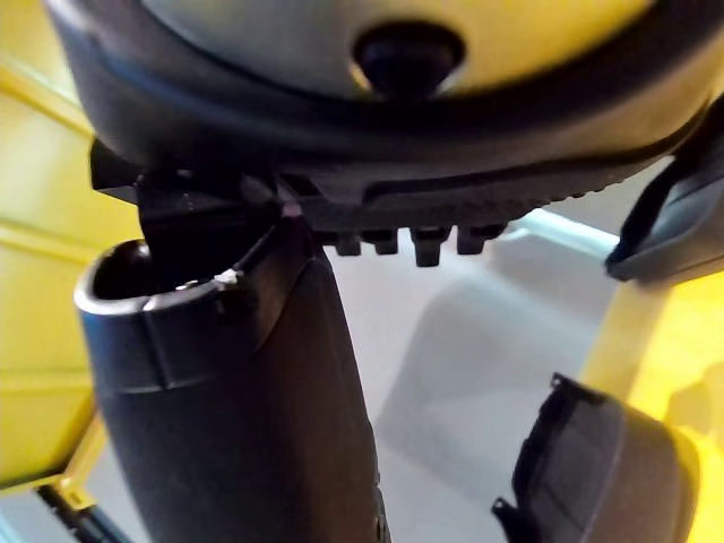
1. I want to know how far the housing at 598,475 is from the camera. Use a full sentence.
The housing at 598,475 is at a depth of 5.9cm.
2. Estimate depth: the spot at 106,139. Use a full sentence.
The spot at 106,139 has a depth from the camera of 6.2cm.
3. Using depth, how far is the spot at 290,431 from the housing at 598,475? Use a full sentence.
Going straight from the spot at 290,431 to the housing at 598,475 covers 5.5cm.
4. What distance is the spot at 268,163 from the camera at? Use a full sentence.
The distance between the lens and the spot at 268,163 is 6.1cm.
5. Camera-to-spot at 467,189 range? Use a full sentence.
The spot at 467,189 is at a depth of 6.7cm.
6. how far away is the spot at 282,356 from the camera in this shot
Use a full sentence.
The distance between the lens and the spot at 282,356 is 6.1cm.
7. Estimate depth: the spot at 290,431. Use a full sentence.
The spot at 290,431 has a depth from the camera of 6.3cm.
